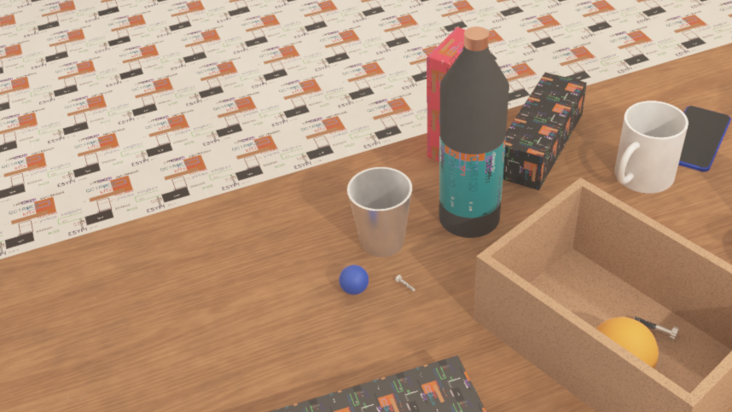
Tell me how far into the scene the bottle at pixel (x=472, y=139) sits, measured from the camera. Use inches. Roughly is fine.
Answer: approx. 46 inches
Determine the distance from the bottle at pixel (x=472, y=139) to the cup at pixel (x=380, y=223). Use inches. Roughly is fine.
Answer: approx. 7 inches
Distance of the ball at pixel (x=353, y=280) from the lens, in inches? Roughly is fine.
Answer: approx. 47 inches
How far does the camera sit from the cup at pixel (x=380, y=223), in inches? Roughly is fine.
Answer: approx. 48 inches
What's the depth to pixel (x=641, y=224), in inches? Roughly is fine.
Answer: approx. 44 inches
